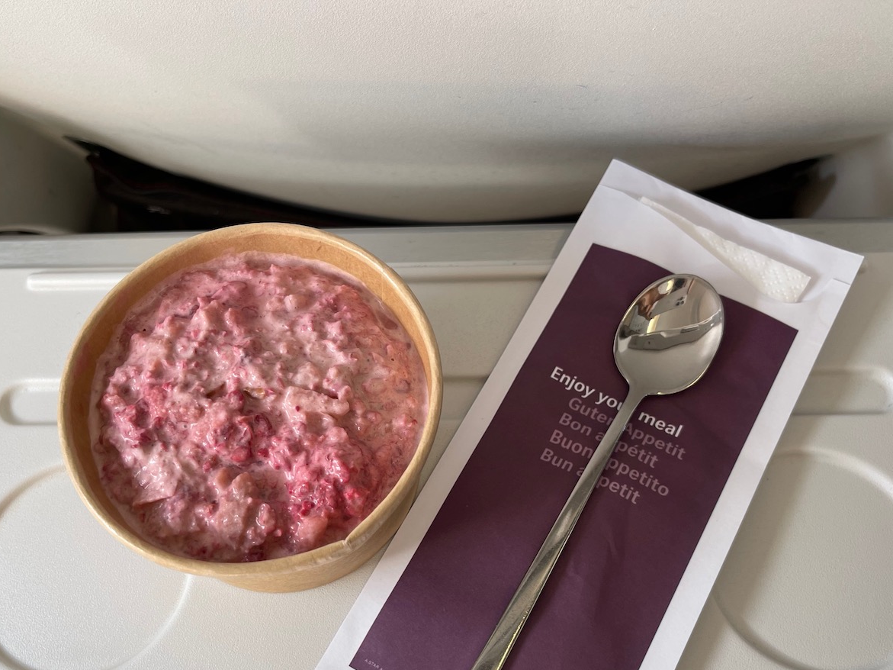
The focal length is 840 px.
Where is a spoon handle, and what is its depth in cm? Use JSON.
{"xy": [546, 560], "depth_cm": 27.2}
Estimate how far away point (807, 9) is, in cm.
26.0
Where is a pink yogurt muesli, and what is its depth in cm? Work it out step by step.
Pixel: (256, 407)
Edges: (101, 469), (414, 348)
Span in pixels = √((414 − 101)² + (469 − 348)²) = 336 px
Physical span ≈ 10.1 cm
Distance = focal length × physical span ÷ span in pixels = 840 × 10.1 ÷ 336 = 25.2 cm
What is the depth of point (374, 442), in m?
0.25
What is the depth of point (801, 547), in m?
0.28
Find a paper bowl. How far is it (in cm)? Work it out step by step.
Pixel: (200, 254)
Edges: (107, 295), (403, 515)
Span in pixels = √((403 − 107)² + (515 − 295)²) = 369 px
Physical span ≈ 11.2 cm
Distance = focal length × physical span ÷ span in pixels = 840 × 11.2 ÷ 369 = 25.5 cm
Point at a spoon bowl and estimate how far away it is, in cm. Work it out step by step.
Pixel: (669, 336)
Edges: (634, 391), (704, 279)
Span in pixels = √((704 − 634)² + (391 − 279)²) = 132 px
Physical span ≈ 4.6 cm
Distance = focal length × physical span ÷ span in pixels = 840 × 4.6 ÷ 132 = 29.3 cm
